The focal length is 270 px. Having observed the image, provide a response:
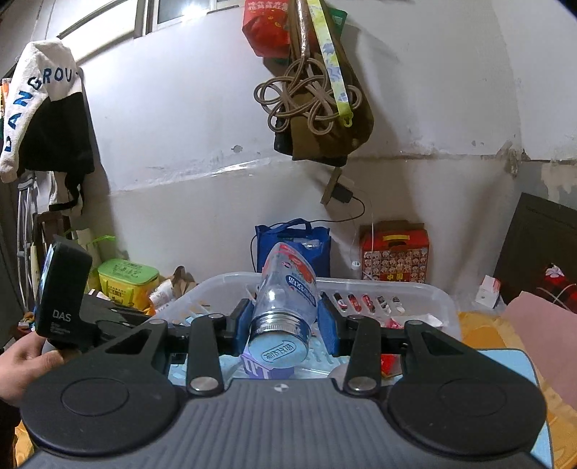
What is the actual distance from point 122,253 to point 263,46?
3.403ft

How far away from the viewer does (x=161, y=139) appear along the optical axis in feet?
3.008

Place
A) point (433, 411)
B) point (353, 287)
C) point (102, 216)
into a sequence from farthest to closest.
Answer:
point (102, 216) → point (353, 287) → point (433, 411)

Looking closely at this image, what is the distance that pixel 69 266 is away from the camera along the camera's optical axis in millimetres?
140

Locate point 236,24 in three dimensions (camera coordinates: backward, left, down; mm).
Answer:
(-755, 183, -821)

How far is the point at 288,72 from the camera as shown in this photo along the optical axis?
63.0cm

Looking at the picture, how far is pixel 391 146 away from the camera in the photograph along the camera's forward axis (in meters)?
0.856

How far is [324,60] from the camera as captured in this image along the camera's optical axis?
1.816ft

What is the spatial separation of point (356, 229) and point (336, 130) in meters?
0.423

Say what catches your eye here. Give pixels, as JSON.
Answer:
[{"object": "clear plastic jar", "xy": [285, 303]}]

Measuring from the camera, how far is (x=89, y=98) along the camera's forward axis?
34.15 inches

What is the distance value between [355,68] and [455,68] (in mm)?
421

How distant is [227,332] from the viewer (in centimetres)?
9.7

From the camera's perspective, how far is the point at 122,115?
892 millimetres

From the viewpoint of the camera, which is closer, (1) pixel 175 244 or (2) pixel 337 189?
(2) pixel 337 189

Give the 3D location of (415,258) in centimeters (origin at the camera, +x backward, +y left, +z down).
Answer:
(-91.7, -48.3, 5.7)

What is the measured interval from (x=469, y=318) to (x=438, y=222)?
0.403m

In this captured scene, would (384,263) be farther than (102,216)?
No
